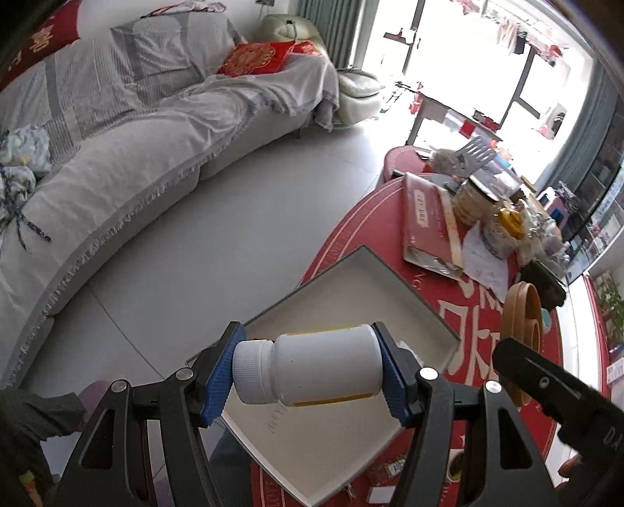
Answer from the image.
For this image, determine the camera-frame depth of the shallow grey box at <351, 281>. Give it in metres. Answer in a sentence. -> Measured from the camera, the shallow grey box at <351, 281> is 0.346 metres away.
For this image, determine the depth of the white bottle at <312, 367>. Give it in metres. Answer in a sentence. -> Measured from the camera, the white bottle at <312, 367> is 0.089 metres away.
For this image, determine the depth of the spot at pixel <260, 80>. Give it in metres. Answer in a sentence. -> Measured from the camera, the spot at pixel <260, 80> is 0.875 metres away.
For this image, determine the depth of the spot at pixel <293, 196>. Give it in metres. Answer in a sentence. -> Measured from the camera, the spot at pixel <293, 196> is 1.141 metres away.
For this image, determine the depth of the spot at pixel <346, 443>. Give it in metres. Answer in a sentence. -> Measured from the camera, the spot at pixel <346, 443> is 0.215 metres away.
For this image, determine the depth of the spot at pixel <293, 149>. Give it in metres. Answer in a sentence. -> Measured from the camera, the spot at pixel <293, 149> is 1.416 metres away.
